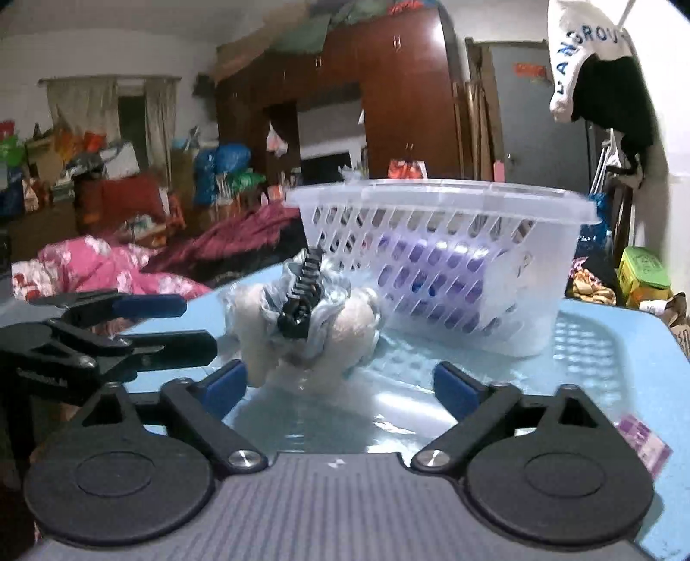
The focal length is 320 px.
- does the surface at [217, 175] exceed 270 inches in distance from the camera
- No
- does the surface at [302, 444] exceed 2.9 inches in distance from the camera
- Yes
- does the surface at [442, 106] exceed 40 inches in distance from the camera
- Yes
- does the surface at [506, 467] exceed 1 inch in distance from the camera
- Yes
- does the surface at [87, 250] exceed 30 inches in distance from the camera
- Yes
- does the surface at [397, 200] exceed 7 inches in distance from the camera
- Yes
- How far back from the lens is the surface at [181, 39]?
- 115 inches
